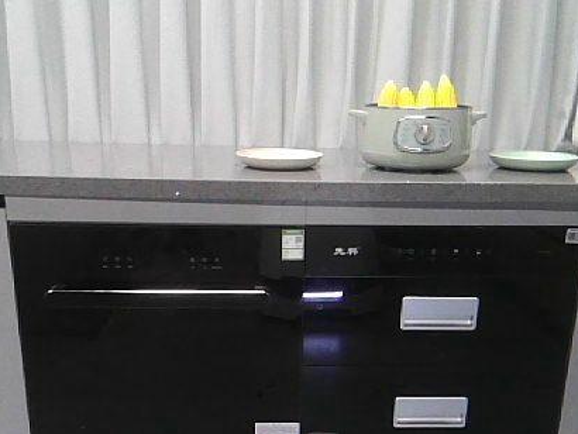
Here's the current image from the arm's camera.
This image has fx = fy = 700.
(1) What's the end-to-end length of the pot?
A) 0.39 m B) 0.23 m
Solution: B
(2) What's the z-distance of the oven at (161, 330) from the camera?
A) 2.85 m B) 1.44 m
Solution: B
(3) For my lab report, what is the width of the pot?
A) 0.20 m B) 0.12 m C) 0.08 m D) 0.32 m
Solution: B
